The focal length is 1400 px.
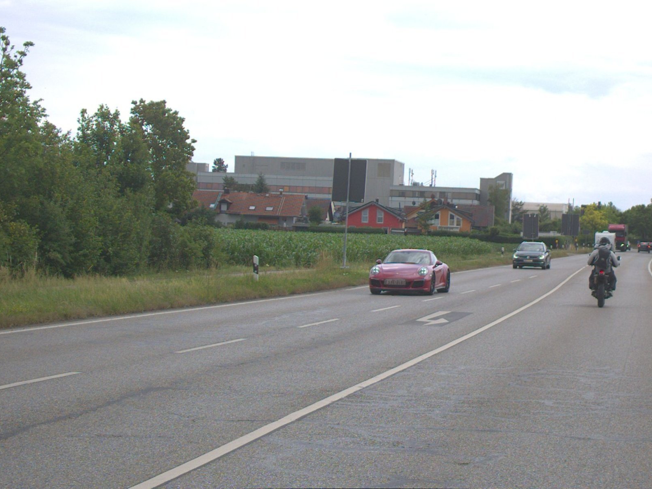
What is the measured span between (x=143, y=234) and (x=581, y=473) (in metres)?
37.8

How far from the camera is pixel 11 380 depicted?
13.9 metres

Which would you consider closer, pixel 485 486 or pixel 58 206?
pixel 485 486

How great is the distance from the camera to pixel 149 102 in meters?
55.6

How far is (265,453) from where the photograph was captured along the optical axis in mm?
9728

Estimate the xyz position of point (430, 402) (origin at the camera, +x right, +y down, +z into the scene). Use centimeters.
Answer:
(97, 146, 1297)

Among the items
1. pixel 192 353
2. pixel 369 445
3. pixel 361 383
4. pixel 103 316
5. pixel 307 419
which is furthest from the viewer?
pixel 103 316

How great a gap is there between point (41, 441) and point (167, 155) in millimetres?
45974

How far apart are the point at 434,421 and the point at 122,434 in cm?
270

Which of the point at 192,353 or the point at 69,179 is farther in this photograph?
the point at 69,179

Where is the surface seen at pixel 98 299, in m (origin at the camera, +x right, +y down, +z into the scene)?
(-4.21, 1.02, 25.96)

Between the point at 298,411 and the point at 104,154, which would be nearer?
the point at 298,411

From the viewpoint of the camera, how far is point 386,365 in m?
16.6

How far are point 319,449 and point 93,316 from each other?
14578 millimetres

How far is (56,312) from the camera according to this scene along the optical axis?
924 inches

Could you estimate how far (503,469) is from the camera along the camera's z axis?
30.6ft

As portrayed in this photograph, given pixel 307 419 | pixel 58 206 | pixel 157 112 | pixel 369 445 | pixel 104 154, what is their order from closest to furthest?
pixel 369 445 → pixel 307 419 → pixel 58 206 → pixel 104 154 → pixel 157 112

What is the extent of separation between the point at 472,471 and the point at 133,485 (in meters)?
2.23

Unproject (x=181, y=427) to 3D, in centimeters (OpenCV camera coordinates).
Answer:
(-113, 143, 1096)

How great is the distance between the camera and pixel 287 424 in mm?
11199

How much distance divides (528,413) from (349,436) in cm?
230

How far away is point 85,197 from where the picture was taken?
42260 mm

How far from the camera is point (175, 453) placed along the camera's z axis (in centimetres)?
966
